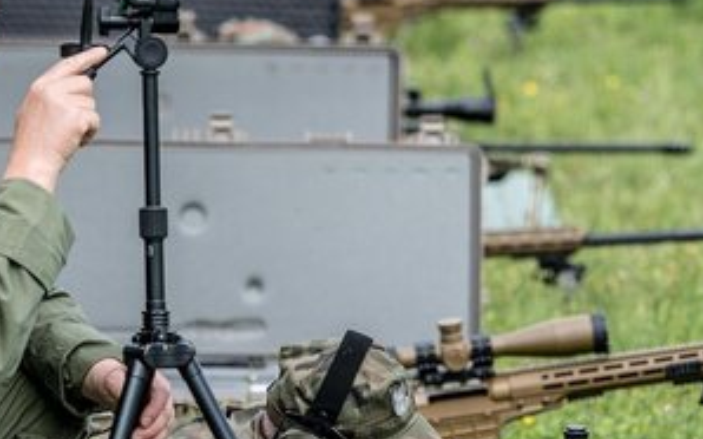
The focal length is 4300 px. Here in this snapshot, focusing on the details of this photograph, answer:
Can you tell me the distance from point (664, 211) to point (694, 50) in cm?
667

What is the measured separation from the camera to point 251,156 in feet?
50.1

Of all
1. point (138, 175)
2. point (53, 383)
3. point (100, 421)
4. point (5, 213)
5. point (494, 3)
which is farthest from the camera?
point (494, 3)

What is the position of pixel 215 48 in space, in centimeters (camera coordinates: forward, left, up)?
(1777, 56, 71)

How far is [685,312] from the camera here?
18.1m

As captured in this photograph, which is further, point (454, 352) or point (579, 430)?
point (454, 352)

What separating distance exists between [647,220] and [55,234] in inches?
486

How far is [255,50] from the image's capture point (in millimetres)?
17865

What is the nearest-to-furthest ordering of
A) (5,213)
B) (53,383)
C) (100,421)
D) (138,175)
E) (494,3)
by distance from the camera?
(5,213) → (53,383) → (100,421) → (138,175) → (494,3)

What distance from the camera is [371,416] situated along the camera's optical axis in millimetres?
11330

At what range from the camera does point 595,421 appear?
15.6 meters

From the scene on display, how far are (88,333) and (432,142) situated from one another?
4.81m

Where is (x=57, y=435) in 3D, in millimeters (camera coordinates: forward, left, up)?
(10851, 740, -544)

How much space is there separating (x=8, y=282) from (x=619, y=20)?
21235 millimetres

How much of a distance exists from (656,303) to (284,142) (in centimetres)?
375

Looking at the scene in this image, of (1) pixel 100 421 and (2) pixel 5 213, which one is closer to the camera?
(2) pixel 5 213

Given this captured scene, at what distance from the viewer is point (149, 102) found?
9.29 metres

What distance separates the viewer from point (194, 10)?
71.2ft

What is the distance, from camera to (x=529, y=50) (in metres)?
28.7

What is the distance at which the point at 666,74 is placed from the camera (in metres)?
27.0

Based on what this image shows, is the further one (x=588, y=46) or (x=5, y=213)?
(x=588, y=46)

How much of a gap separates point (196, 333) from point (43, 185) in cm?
625

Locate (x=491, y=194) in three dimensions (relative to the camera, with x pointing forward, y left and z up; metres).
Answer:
(20.89, -0.68, 0.12)
